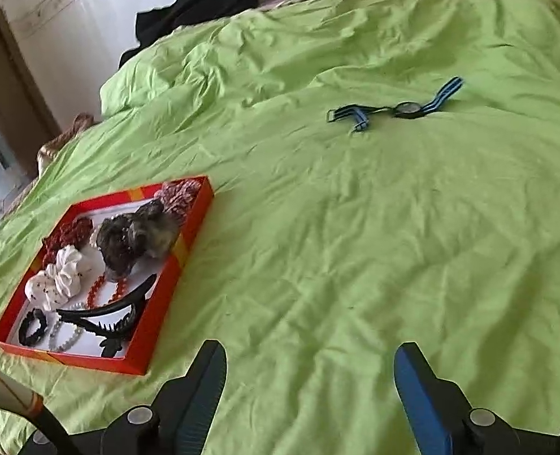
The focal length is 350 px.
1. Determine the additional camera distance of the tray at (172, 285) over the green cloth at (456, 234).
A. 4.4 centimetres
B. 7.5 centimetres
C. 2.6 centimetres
A. 4.4 centimetres
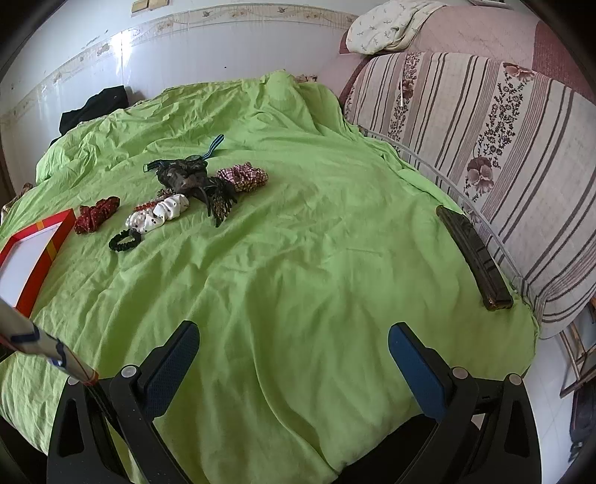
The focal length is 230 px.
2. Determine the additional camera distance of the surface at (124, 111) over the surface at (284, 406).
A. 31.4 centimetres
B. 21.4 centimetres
A. 31.4 centimetres
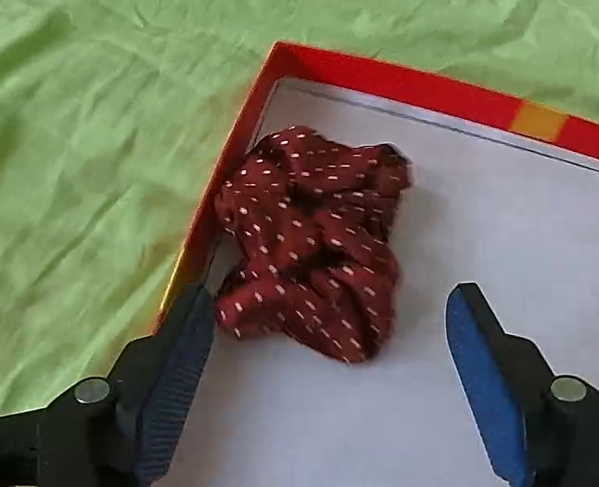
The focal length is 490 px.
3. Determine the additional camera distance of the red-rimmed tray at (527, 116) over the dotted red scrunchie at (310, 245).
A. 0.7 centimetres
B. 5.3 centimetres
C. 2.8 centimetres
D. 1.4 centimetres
B. 5.3 centimetres
